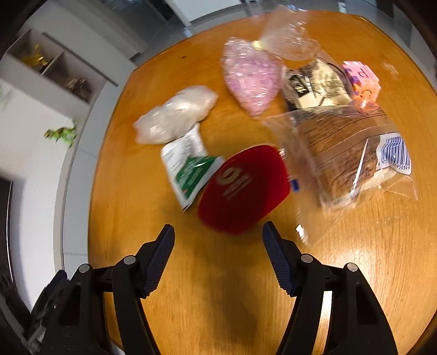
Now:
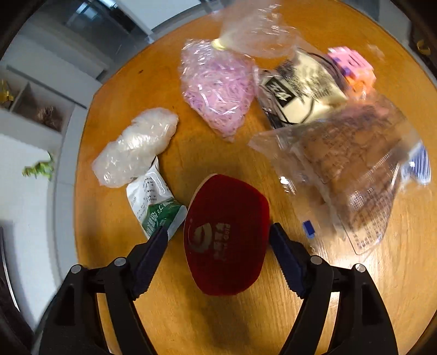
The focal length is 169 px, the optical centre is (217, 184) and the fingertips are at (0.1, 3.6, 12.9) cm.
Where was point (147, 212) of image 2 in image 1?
[184, 162]
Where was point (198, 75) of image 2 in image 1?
[238, 66]
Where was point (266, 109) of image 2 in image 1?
[287, 98]
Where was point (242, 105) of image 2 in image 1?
[269, 94]
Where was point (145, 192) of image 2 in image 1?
[183, 149]
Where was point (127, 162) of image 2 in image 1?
[174, 121]
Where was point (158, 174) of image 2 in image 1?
[195, 136]
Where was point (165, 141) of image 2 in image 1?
[206, 112]
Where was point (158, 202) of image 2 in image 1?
[194, 156]
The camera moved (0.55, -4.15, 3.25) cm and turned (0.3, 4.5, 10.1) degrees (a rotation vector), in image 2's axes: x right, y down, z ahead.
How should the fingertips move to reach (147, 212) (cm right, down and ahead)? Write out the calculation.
Same point in image 1: (184, 162)
Lens distortion: small
Corrected for the turn = (184, 162) rotated by (-0.3, -4.5, -10.1) degrees = (167, 170)
Parallax in y = 170 − 212 = -42 px
Pixels from centre = 170 − 184 = -14 px
Depth = (focal length × move down − pixels from centre × move ahead) ÷ parallax = (169 × (-4.15) − (-14) × 3.25) ÷ (-42) = (-701.35 − (-45.5)) ÷ (-42) = -655.85 ÷ (-42) = 15.6 cm
Right of the camera ≈ -7.0 cm
Down from the camera ≈ 2.7 cm
Offset = (right, down, depth) − fingertips = (-7.0, 2.7, 15.6) − (0.1, 3.6, 12.9) = (-7.1, -0.9, 2.7) cm
Between the fingers? no
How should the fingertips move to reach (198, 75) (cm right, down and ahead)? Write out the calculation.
Same point in image 1: (238, 66)
Lens distortion: too large to triangulate
Depth ≈ 16.0 cm
Right of the camera ≈ -2.1 cm
Down from the camera ≈ -12.2 cm
Offset = (right, down, depth) − fingertips = (-2.1, -12.2, 16.0) − (0.1, 3.6, 12.9) = (-2.2, -15.8, 3.1) cm
Between the fingers? no
